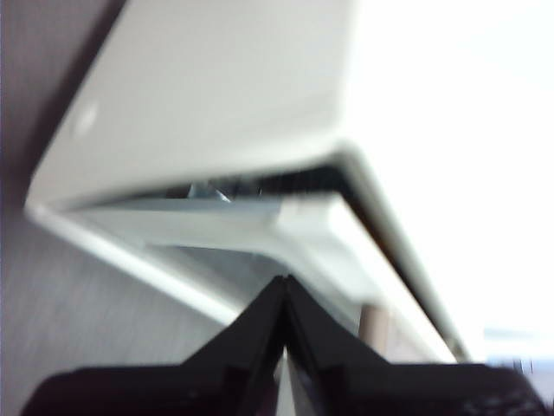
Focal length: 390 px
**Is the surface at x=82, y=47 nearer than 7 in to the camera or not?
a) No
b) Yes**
a

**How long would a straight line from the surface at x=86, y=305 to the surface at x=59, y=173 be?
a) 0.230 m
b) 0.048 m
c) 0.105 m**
c

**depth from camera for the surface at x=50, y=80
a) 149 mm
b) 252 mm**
b

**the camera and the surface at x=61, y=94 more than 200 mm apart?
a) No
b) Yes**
b

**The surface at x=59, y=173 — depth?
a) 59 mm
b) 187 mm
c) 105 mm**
b

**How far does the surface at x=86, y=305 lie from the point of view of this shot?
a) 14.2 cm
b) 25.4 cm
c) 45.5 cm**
b

